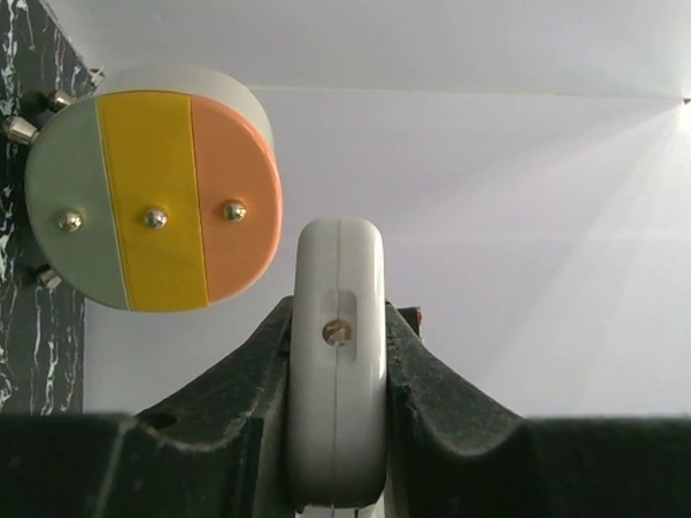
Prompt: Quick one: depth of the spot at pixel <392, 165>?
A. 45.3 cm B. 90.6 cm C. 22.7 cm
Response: B. 90.6 cm

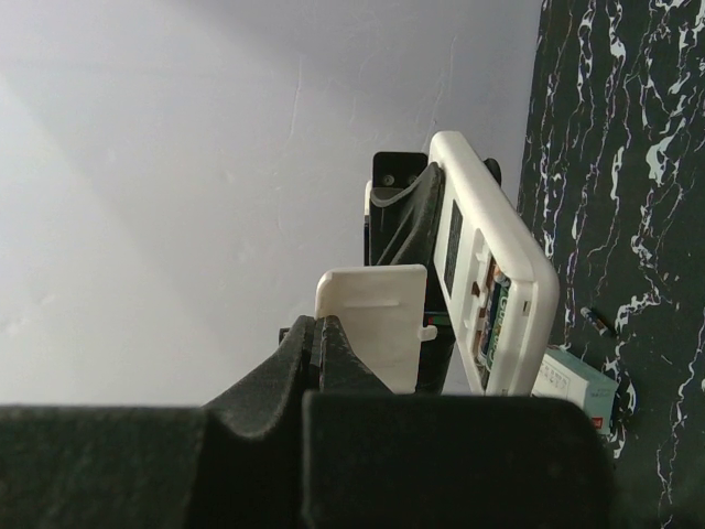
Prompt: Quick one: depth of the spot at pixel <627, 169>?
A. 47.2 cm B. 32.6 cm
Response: A. 47.2 cm

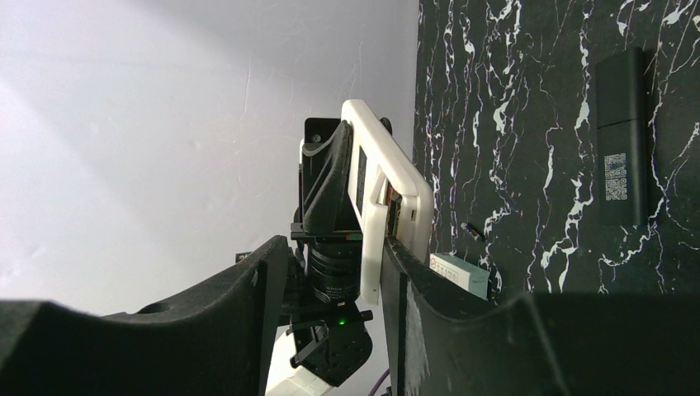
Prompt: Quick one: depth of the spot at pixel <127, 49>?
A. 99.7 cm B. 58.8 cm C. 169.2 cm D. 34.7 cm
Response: B. 58.8 cm

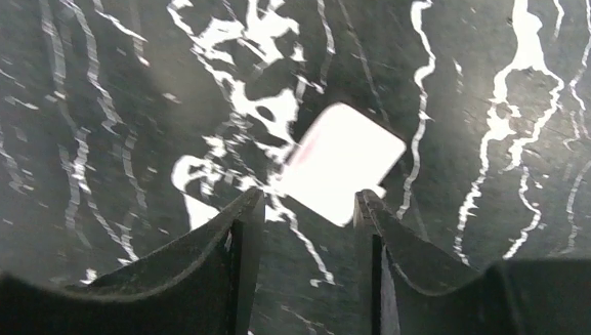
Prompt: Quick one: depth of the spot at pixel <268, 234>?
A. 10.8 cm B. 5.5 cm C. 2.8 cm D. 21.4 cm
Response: D. 21.4 cm

